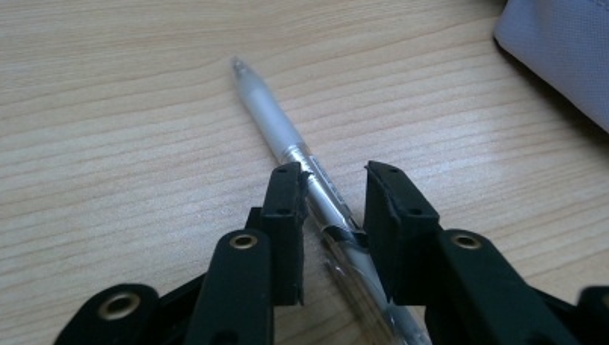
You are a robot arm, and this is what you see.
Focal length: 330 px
how far away is pixel <384, 150> from the camera in this shot
(a) 3.2 cm
(b) 6.4 cm
(c) 1.6 cm
(d) 12.8 cm

(d)

depth of pixel <55, 167> relative to pixel <135, 327>, how much more
(a) 7.0 cm
(b) 12.7 cm

(a)

Is pixel <522, 159> more distant from the camera than 5.3 cm?
(a) Yes
(b) No

(a)

Give the depth of pixel <550, 150> relative to the camera.
(a) 13.0 cm
(b) 2.9 cm
(c) 7.8 cm
(d) 4.7 cm

(a)

Estimate the camera's range to pixel <407, 83>.
(a) 14.5 cm
(b) 28.3 cm

(a)

